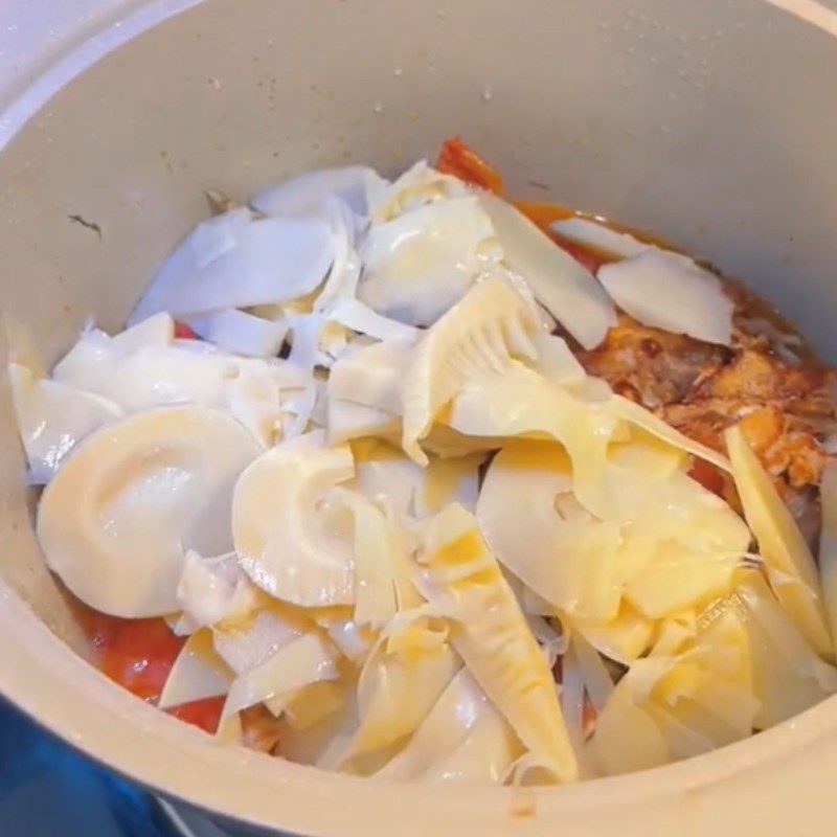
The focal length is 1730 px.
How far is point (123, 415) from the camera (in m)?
0.53
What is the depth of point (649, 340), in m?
0.59
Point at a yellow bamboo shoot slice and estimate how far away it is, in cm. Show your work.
Position in the image: (496, 638)
Endpoints: (437, 515), (565, 781)
Size in pixels = sqrt((565 - 437)^2 + (781 - 515)^2) = 295 px
Physical size: about 8.0 cm
Depth = focal length * physical size / size in pixels = 1730 * 8.0 / 295 = 46.9 cm
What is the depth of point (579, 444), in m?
0.50
